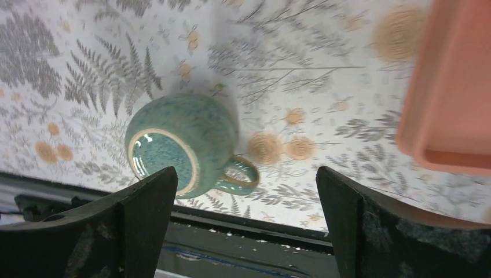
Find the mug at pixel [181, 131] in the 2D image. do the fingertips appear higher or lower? The fingertips are lower in the 2D image.
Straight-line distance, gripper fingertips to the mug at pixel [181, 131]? It measures 0.091 m.
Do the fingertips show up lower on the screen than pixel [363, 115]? Yes.
